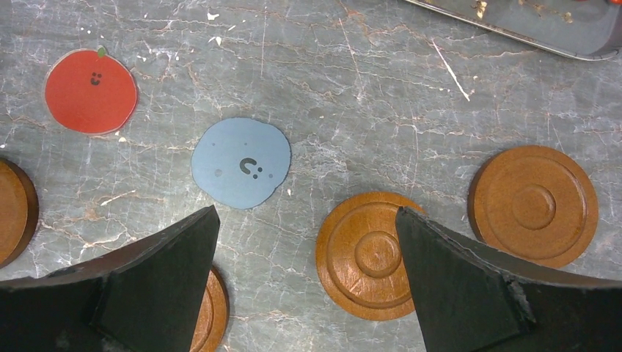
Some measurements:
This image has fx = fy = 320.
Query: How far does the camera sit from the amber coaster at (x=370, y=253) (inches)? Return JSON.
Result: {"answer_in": 10.9}
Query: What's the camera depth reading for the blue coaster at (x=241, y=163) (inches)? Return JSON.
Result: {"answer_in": 11.3}
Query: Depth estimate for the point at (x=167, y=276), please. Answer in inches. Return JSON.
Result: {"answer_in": 3.8}
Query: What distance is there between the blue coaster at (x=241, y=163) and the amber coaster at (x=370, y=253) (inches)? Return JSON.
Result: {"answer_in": 5.5}
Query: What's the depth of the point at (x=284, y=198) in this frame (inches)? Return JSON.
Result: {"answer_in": 11.3}
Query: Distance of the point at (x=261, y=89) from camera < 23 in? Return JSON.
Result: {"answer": true}
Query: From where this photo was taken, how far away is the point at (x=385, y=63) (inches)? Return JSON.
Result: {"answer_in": 11.7}
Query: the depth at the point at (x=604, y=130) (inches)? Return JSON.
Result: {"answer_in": 11.4}
